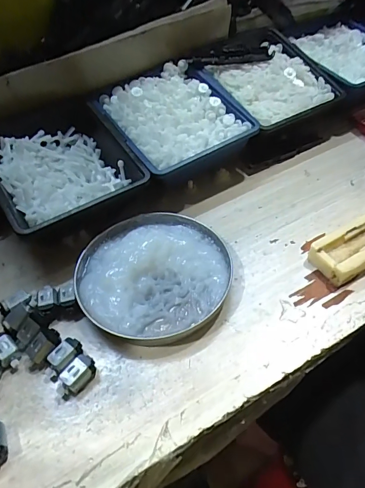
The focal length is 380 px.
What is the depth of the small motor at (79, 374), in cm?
30.4
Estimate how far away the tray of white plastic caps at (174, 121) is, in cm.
45.6
